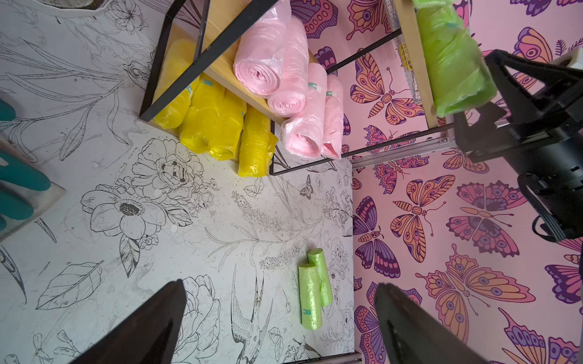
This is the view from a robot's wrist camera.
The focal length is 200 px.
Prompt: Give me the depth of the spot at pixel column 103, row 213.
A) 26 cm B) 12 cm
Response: A

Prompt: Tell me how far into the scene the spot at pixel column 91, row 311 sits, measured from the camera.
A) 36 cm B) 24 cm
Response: B

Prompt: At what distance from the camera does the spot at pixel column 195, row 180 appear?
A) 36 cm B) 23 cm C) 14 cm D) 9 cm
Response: A

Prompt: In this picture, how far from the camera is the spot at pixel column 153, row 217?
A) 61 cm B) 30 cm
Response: B

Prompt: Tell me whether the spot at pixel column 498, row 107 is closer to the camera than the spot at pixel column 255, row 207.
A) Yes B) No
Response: A

